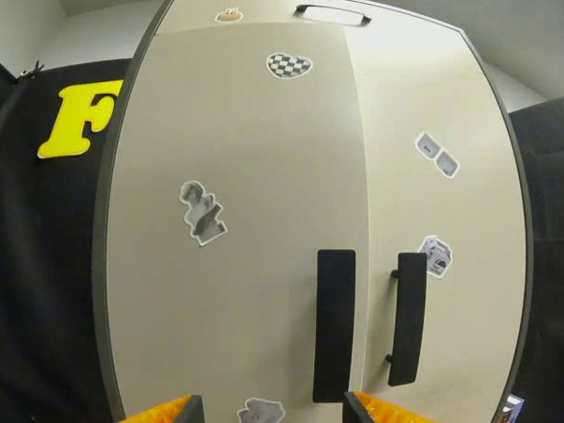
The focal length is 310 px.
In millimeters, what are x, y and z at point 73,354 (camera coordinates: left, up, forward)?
(596, -429, 599)

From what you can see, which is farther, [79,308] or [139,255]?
[79,308]

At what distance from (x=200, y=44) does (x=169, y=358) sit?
16.31 inches

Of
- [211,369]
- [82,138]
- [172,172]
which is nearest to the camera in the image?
[211,369]

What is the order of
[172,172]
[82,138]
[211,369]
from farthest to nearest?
[82,138], [172,172], [211,369]

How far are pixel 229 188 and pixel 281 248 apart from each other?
0.262ft

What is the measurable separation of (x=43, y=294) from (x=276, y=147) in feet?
2.62

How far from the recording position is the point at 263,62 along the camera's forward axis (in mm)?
318

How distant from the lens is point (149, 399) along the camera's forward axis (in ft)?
0.74

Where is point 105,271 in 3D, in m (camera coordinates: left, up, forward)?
(0.175, -0.061, 0.253)

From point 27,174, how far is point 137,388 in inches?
32.81

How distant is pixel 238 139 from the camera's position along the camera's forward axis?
290 mm

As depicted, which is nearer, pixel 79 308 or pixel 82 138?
pixel 79 308

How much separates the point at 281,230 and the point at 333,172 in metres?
0.08

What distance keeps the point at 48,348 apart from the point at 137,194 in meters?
0.75

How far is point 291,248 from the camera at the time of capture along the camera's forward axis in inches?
10.50

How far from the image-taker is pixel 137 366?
9.12 inches

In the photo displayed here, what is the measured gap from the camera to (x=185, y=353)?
0.785ft

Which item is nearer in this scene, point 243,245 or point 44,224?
point 243,245

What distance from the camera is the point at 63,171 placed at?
70.4 cm

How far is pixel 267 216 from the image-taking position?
0.895 ft

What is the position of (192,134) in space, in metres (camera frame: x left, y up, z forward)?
(0.090, 0.092, 0.289)

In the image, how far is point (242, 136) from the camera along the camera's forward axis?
0.29 meters
